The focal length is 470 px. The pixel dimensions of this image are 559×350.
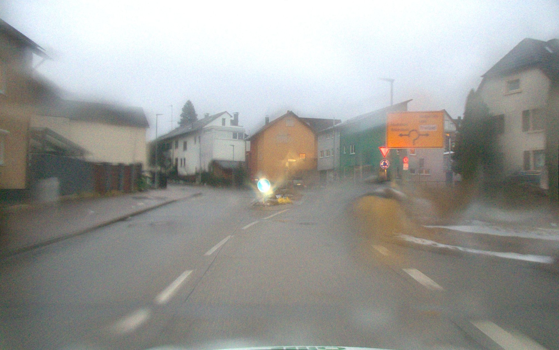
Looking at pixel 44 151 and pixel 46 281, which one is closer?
pixel 46 281

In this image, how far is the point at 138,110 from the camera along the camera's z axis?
4190 centimetres

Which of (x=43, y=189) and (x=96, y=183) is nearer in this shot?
(x=43, y=189)

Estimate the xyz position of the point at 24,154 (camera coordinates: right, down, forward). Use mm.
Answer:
(-10535, -668, 19044)

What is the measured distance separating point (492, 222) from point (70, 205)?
17.5 m

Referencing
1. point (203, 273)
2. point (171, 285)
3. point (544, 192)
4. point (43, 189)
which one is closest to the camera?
point (171, 285)

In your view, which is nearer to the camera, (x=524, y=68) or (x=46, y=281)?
(x=46, y=281)

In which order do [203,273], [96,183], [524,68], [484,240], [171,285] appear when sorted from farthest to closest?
[524,68]
[96,183]
[484,240]
[203,273]
[171,285]

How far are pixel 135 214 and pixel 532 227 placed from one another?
1315cm

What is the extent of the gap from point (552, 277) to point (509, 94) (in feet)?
95.8

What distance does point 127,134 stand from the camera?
128ft

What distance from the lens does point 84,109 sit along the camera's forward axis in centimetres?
3930

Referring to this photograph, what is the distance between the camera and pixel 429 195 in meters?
13.4

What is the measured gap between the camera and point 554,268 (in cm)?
795

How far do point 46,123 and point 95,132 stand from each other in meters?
3.56

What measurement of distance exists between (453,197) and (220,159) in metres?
49.2

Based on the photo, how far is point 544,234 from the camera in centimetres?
1054

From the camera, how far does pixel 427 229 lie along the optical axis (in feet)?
37.4

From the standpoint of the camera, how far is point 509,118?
33116mm

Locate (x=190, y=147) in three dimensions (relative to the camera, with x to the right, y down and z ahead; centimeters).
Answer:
(-1335, -334, 6722)

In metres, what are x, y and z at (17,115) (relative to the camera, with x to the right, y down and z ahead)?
(-10.44, -2.10, 18.38)

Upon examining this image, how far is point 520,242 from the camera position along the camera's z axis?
9.40m

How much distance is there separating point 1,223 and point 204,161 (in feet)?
174
